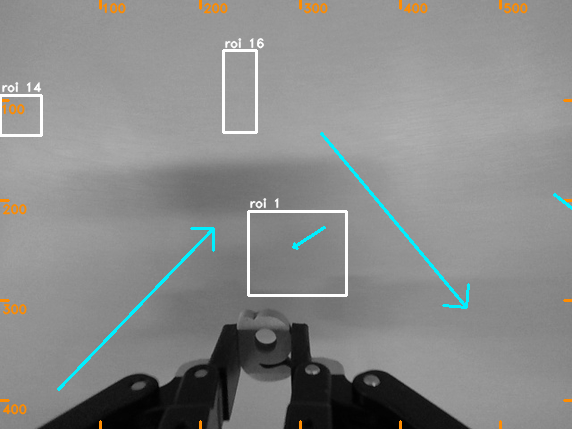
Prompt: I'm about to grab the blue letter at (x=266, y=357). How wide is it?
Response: about 2.2 cm

